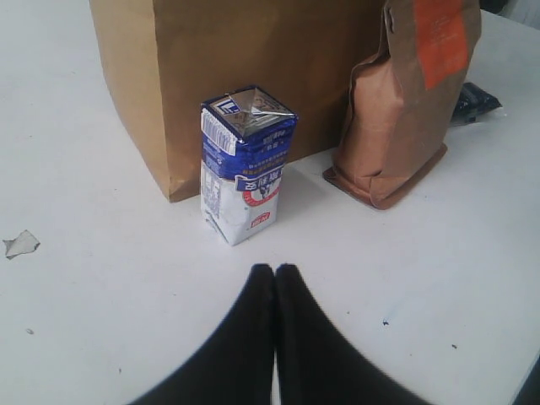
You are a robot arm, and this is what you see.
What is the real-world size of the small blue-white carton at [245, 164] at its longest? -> 108 millimeters
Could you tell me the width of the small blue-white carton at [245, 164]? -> 54 millimeters
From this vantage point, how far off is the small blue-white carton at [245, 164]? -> 246 millimeters
